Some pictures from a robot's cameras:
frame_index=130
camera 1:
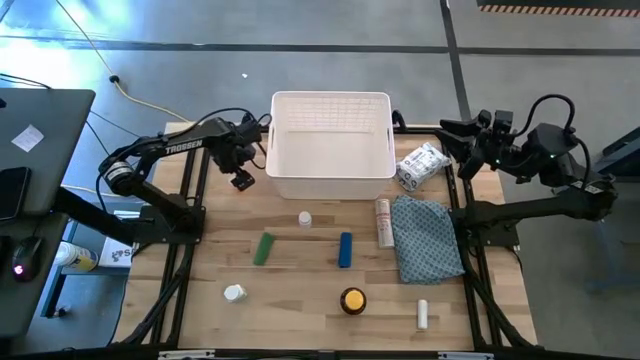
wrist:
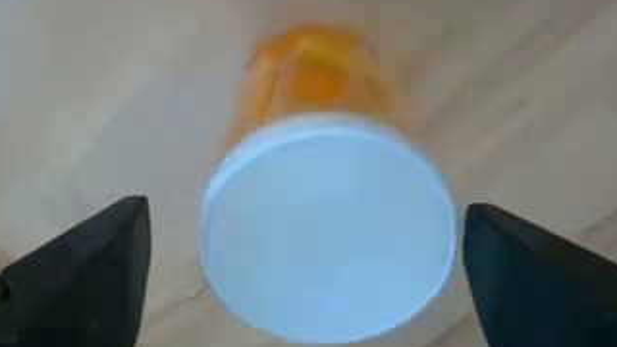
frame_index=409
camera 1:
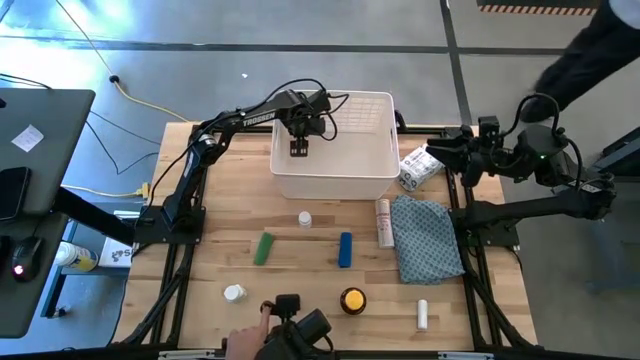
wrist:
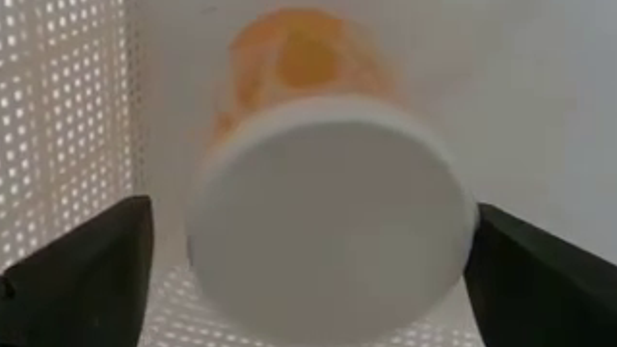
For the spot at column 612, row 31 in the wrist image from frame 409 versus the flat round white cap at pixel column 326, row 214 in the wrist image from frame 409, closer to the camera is the flat round white cap at pixel column 326, row 214 in the wrist image from frame 409.
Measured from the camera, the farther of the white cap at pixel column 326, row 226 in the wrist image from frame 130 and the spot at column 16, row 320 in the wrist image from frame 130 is the white cap at pixel column 326, row 226 in the wrist image from frame 130.
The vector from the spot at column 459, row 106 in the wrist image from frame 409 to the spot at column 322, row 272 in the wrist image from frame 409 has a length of 7cm.
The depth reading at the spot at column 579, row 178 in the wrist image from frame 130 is 18cm.
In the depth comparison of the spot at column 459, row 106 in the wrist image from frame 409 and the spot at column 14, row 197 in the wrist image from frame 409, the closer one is the spot at column 14, row 197 in the wrist image from frame 409.
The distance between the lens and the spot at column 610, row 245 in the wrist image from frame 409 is 16cm.
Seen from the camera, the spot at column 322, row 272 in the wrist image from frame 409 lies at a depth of 10cm.
